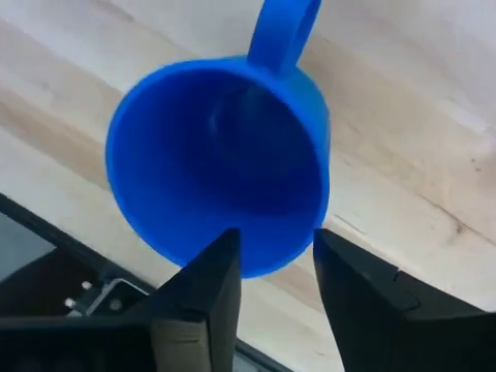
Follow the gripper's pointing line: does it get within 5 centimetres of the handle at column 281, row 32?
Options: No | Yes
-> No
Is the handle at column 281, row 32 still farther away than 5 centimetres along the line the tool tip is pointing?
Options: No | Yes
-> No
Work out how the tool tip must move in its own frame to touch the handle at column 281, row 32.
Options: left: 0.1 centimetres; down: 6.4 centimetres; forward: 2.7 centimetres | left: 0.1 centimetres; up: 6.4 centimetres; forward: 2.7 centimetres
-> left: 0.1 centimetres; up: 6.4 centimetres; forward: 2.7 centimetres
